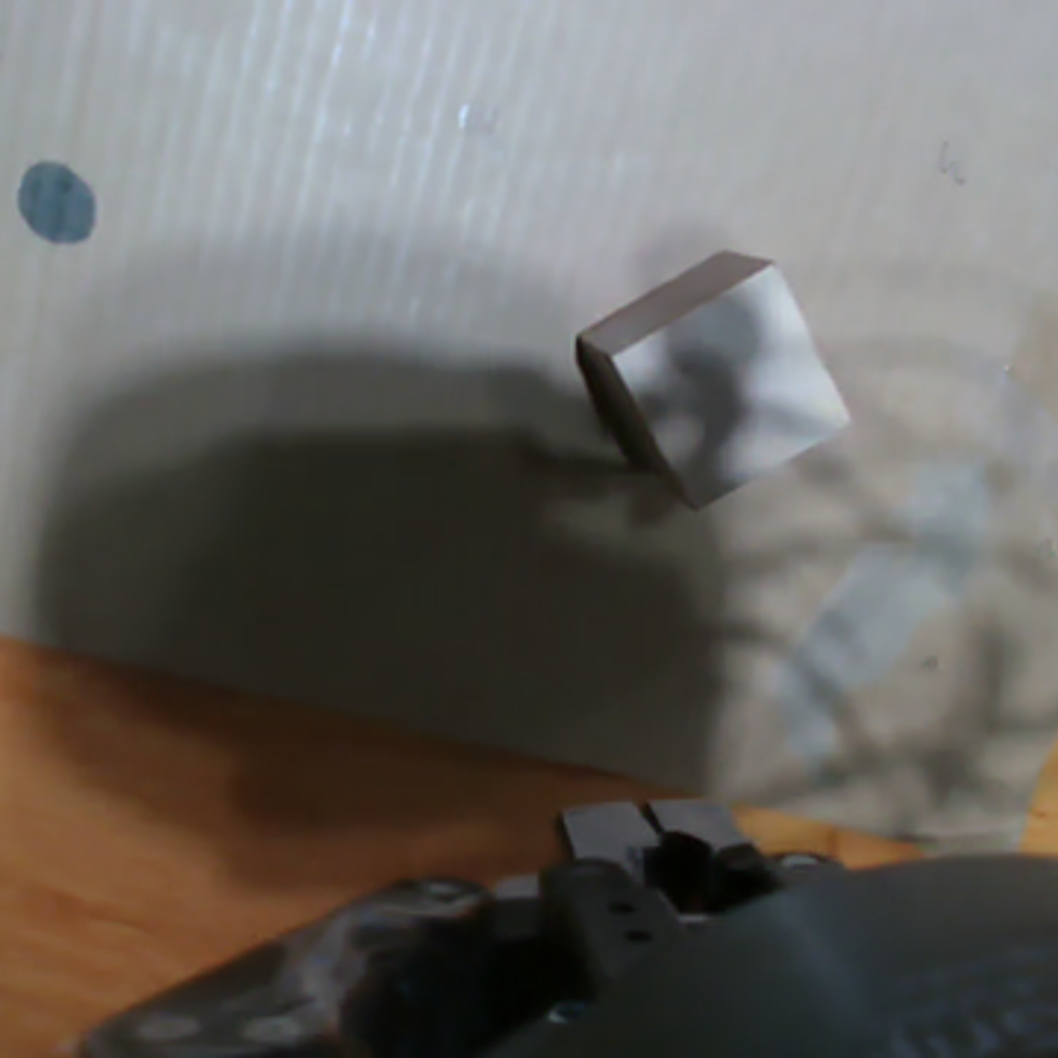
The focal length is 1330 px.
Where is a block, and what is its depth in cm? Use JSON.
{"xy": [712, 395], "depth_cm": 35.4}
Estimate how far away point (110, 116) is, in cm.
37.4
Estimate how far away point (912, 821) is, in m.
0.45
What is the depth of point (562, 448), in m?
0.41
